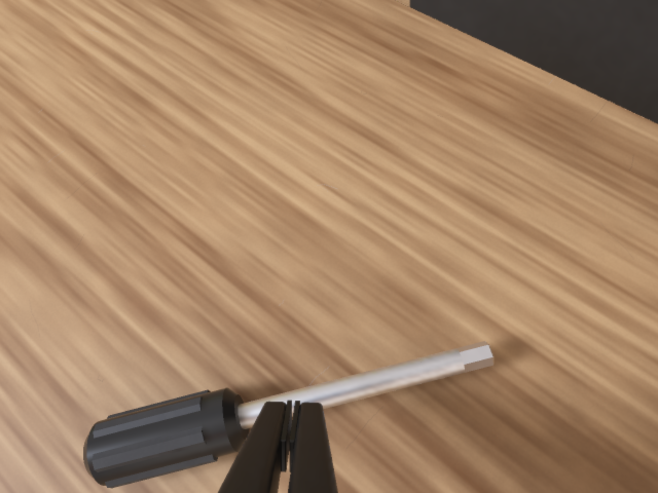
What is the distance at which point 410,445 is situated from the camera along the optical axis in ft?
0.54

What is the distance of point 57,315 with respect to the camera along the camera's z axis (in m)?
0.20

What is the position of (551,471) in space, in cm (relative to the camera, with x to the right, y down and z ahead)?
(7.0, 7.1, 15.6)

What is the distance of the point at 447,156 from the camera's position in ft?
0.67

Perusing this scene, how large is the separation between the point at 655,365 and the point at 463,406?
6.4 centimetres

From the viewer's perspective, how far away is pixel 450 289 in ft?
0.60

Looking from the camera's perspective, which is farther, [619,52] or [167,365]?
[619,52]

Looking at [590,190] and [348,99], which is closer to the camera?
[590,190]

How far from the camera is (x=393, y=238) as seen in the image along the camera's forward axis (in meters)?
0.19

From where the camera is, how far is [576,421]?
0.526 ft

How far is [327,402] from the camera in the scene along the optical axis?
0.16m

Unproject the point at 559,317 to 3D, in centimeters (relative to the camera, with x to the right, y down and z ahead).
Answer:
(8.1, 2.5, 17.4)

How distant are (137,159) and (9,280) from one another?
0.238ft

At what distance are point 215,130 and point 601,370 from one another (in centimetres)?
18.0

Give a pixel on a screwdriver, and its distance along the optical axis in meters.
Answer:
[229,419], 0.155 meters

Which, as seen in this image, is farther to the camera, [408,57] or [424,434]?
[408,57]

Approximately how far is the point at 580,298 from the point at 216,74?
185mm

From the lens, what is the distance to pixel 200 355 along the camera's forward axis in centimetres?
18.4
